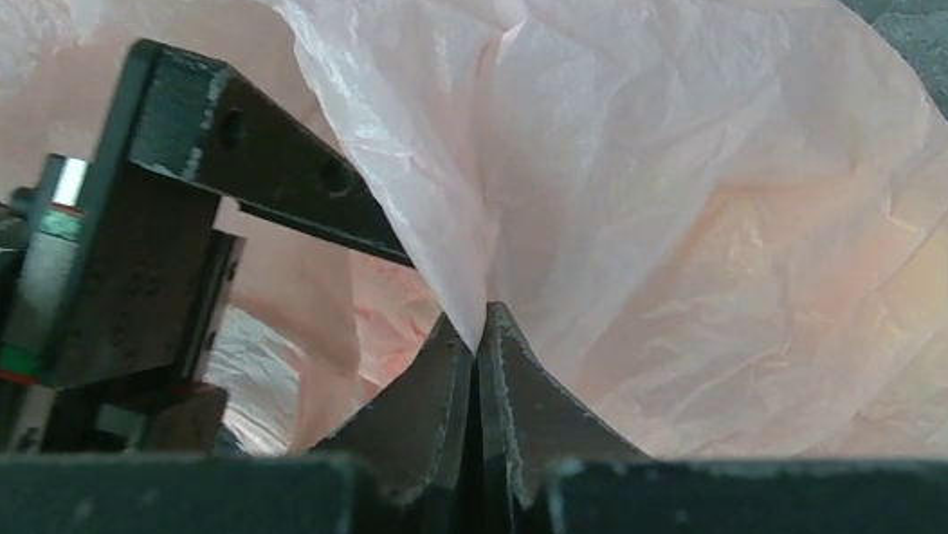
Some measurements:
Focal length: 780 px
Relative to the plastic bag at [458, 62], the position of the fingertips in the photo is lower.
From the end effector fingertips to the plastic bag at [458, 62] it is 48 mm.
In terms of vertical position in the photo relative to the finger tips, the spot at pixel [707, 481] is further down.
